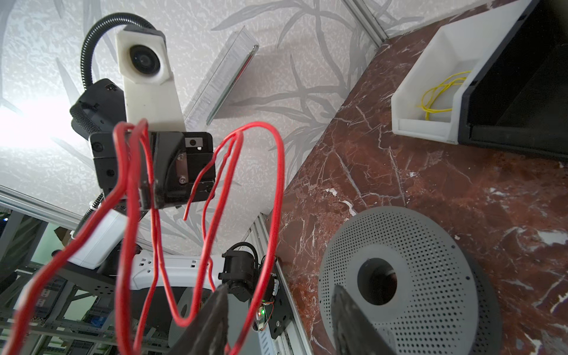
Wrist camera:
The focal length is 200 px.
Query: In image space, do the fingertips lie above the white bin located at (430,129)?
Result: No
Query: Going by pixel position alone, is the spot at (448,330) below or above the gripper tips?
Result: Below
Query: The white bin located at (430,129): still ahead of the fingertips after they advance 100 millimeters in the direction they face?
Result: Yes
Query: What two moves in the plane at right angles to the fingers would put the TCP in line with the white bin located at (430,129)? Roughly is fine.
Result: Right 259 millimeters, then up 8 millimeters
